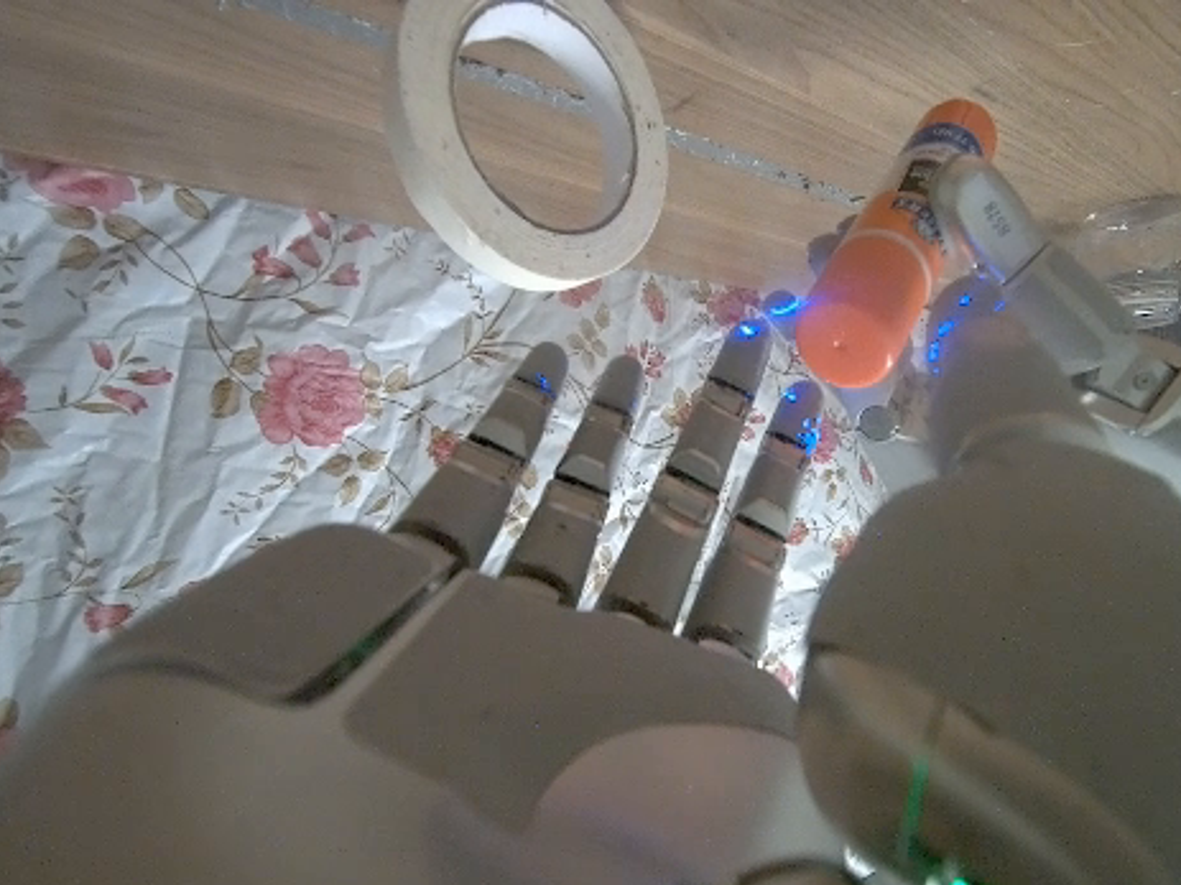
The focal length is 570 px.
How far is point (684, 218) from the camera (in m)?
0.483
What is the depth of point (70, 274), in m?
0.390
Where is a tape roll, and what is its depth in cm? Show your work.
Location: (542, 256)
Endpoints: (391, 145), (664, 145)
Span in pixels = 664 - 391 = 273 px
Actual span ~ 11.2 cm
Depth = focal length * actual span / span in pixels = 570 * 11.2 / 273 = 23.4 cm
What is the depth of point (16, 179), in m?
0.369
